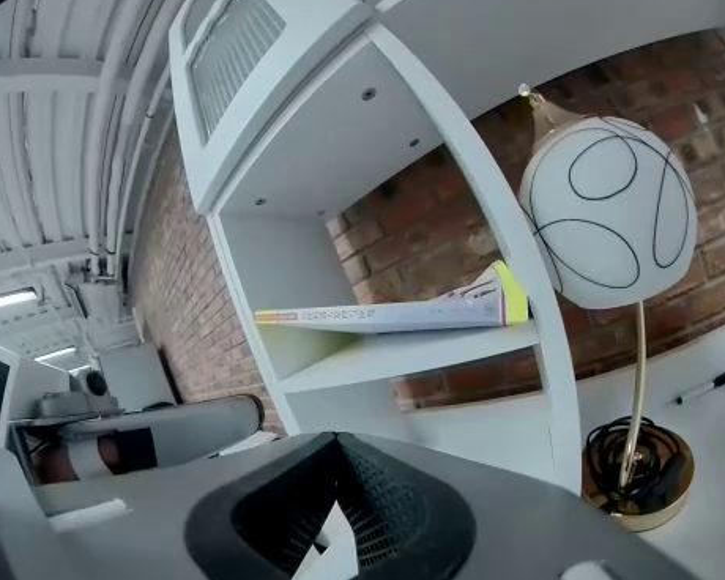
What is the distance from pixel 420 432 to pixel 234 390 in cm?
94.5

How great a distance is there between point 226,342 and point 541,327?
1.093 metres

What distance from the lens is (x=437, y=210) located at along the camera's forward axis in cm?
42.9

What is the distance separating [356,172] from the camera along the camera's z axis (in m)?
0.331

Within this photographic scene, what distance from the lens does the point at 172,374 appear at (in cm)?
162.0

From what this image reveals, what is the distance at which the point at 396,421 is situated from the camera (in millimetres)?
406

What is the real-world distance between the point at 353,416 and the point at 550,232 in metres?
0.328

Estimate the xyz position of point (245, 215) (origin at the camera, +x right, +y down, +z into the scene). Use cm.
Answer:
(-16.3, -10.8, 30.6)

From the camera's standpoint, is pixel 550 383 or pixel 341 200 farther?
pixel 341 200

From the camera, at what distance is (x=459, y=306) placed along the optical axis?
140 mm

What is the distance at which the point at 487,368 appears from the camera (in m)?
0.415

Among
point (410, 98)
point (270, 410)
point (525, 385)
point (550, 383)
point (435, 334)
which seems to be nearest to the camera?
point (550, 383)

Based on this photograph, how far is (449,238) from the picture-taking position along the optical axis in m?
0.426

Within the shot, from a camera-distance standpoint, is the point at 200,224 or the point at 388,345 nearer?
the point at 388,345

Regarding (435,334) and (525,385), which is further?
(525,385)

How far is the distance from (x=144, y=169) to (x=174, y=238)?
2.535 feet

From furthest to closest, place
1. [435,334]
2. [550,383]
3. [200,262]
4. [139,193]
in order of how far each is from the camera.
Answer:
[139,193] > [200,262] > [435,334] > [550,383]

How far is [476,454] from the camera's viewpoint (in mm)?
335

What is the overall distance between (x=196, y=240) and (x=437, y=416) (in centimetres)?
116.6

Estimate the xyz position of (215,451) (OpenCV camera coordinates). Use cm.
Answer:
(-7.7, 8.5, 9.5)

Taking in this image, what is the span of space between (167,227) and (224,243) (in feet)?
4.452

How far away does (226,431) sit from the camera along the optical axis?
102mm

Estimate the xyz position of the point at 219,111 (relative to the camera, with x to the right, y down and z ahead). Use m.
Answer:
(-0.174, -0.235, 0.238)
